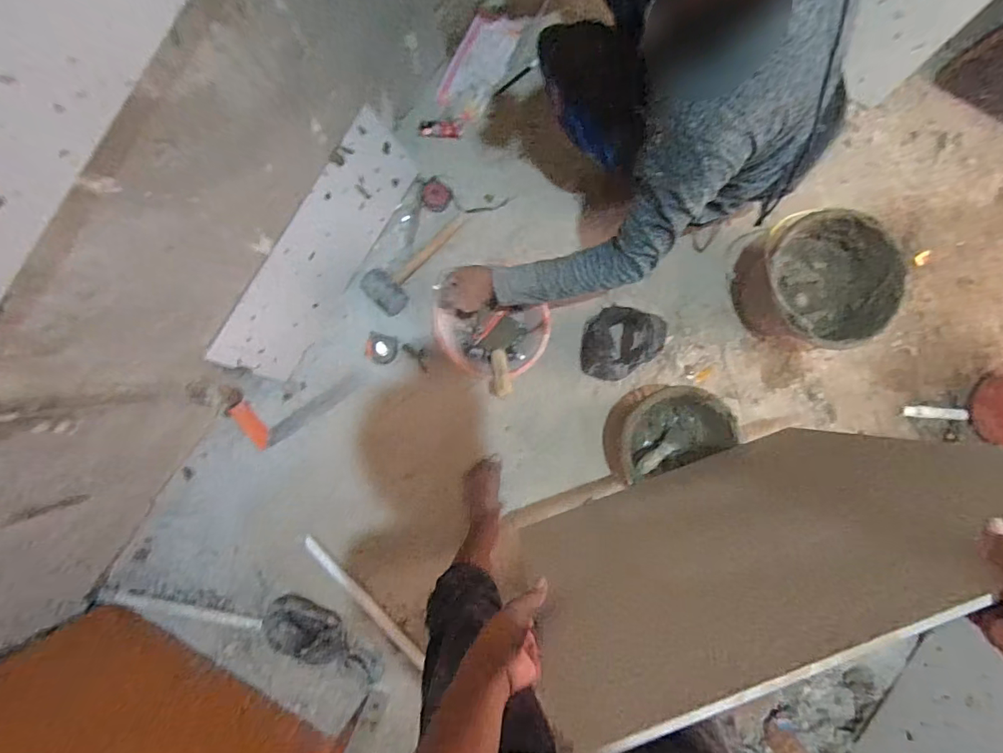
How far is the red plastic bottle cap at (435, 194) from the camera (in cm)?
106.4
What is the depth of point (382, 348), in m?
1.051
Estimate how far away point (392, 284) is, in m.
1.021
